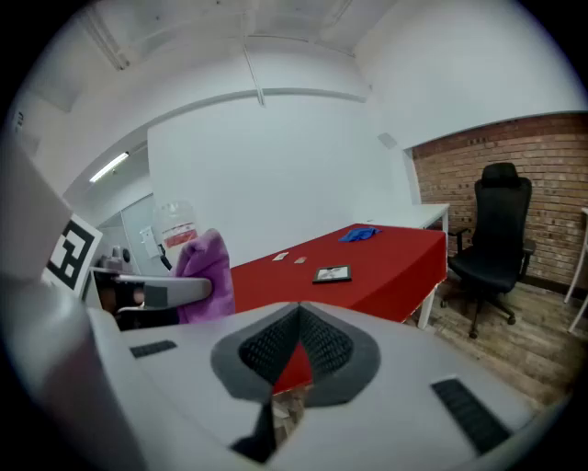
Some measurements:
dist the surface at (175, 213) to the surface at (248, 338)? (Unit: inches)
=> About 41.0 in.
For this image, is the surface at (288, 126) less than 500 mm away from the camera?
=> no
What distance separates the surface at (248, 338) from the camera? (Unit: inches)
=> Somewhere near 2.1 in.
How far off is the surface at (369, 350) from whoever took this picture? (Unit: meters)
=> Looks like 0.043 m.
